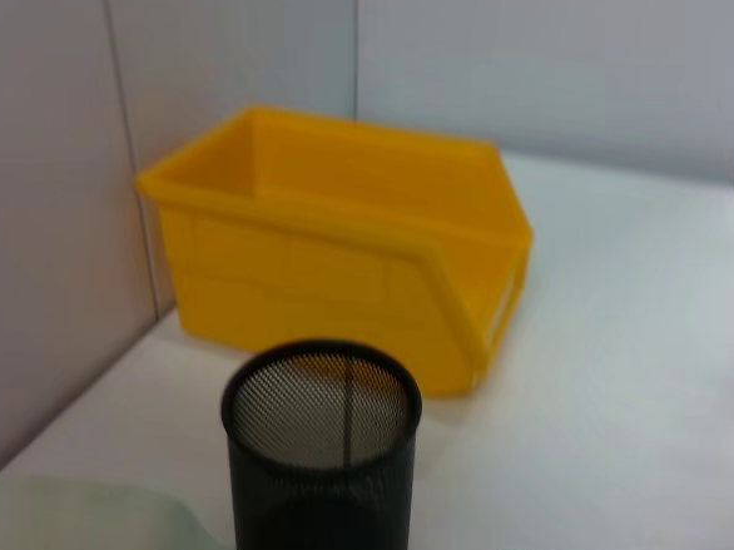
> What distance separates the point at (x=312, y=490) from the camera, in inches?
Approximately 11.2 inches.
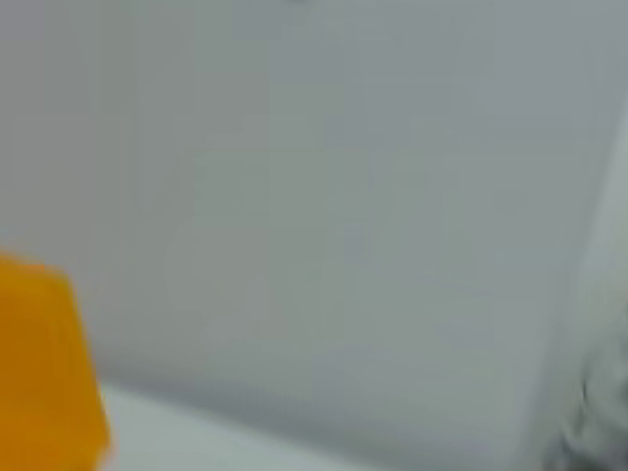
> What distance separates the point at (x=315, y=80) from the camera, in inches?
Approximately 32.2 inches.
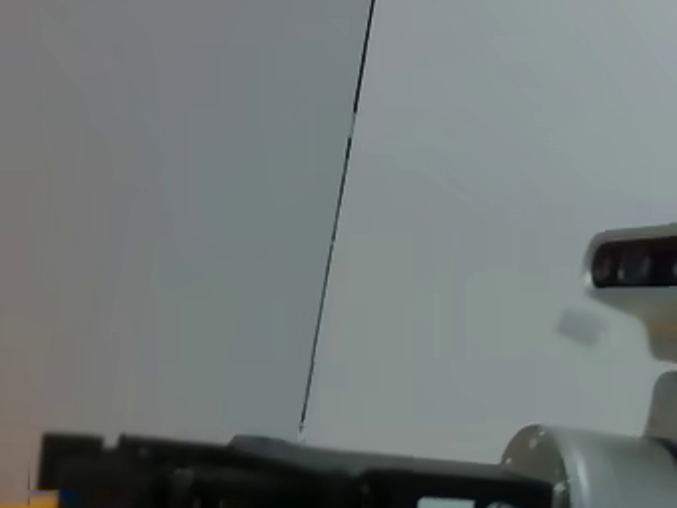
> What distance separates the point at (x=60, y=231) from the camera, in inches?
Approximately 24.7 inches.
